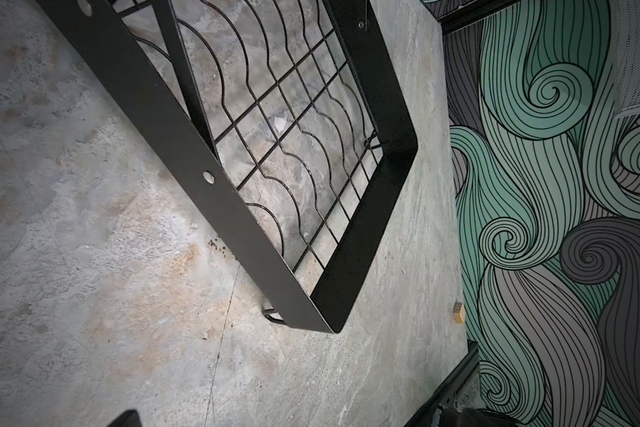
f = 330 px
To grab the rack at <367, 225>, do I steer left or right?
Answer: Right.
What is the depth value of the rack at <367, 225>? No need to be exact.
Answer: 35 centimetres.
